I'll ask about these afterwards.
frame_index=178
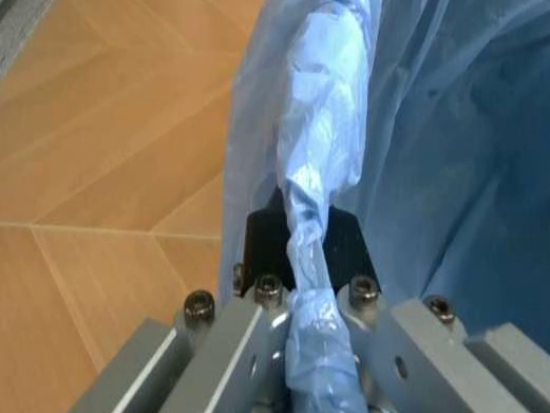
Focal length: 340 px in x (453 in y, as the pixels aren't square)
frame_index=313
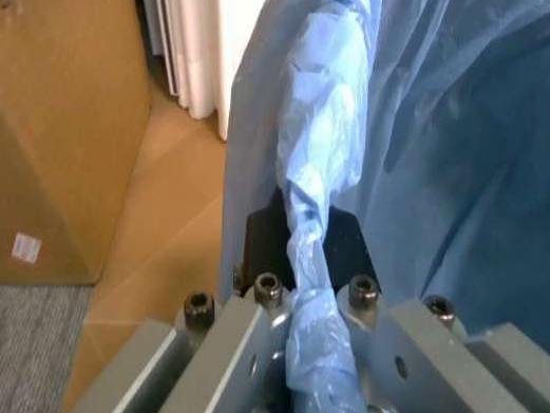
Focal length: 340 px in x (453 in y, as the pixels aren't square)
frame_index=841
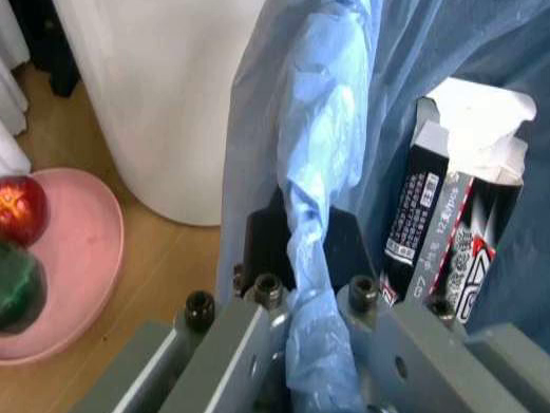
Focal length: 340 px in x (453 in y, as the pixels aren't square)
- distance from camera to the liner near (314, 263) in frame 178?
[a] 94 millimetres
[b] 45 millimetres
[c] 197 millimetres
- a
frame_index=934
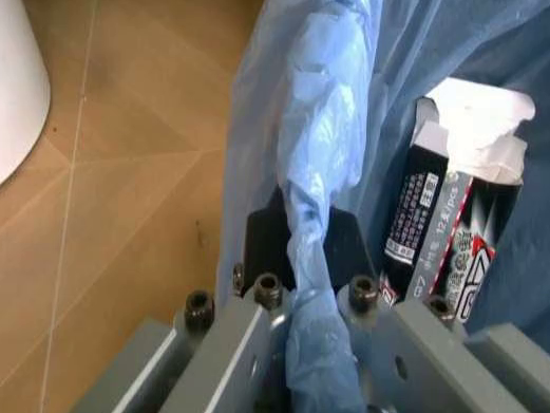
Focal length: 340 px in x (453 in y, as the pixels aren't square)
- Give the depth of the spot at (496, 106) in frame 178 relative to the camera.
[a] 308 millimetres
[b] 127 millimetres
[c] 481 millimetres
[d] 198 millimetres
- d
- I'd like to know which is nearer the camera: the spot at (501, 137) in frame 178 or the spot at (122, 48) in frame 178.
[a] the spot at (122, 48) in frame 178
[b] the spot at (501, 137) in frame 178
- b
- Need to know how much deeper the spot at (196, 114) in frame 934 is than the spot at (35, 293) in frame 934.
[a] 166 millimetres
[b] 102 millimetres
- a
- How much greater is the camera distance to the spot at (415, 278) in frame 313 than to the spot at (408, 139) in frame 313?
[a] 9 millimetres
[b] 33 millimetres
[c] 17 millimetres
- b
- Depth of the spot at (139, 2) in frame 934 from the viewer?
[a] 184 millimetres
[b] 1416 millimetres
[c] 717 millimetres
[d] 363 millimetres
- c
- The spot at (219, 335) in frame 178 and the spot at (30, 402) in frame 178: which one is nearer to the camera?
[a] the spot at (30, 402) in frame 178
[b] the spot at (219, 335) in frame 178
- b
